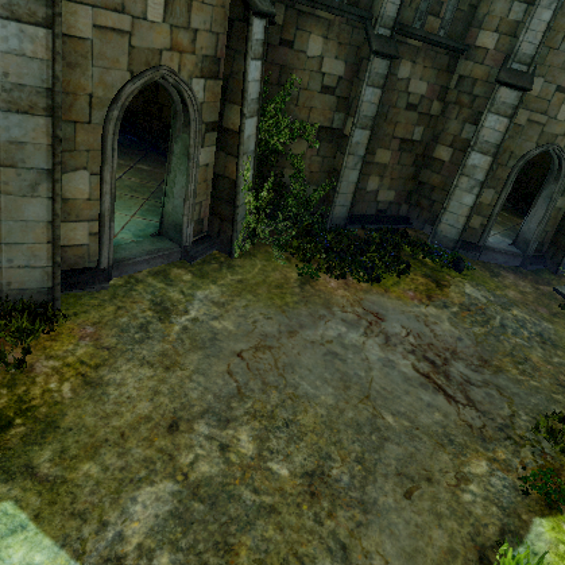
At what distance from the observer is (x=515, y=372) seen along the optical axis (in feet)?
29.2

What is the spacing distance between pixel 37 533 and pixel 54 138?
4951 mm

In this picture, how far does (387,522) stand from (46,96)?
24.0 feet

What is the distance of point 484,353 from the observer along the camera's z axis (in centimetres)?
932

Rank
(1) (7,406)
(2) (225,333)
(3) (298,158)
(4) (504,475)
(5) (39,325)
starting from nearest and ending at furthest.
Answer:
(1) (7,406), (4) (504,475), (5) (39,325), (2) (225,333), (3) (298,158)

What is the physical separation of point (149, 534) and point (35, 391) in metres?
2.55

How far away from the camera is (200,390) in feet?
22.6

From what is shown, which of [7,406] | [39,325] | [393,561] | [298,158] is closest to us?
[393,561]

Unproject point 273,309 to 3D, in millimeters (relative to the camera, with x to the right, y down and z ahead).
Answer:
(-163, 509, 8983)

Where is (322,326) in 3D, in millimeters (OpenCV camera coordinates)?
(846, 859, 8843)

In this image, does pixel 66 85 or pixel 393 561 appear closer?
pixel 393 561

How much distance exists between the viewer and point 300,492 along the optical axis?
584cm

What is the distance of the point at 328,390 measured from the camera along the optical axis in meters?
7.46

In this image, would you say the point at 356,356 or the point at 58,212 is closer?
the point at 58,212

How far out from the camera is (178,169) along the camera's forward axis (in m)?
9.01

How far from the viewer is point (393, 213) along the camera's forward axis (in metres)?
14.4

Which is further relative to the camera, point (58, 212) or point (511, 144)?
point (511, 144)

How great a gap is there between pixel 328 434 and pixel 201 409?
6.28 ft

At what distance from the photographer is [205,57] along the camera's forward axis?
793 centimetres

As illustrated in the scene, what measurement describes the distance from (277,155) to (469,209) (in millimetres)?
6433

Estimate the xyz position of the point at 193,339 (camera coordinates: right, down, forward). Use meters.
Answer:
(-1.53, 0.95, 7.87)

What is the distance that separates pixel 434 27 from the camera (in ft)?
37.4

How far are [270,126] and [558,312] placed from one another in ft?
32.1
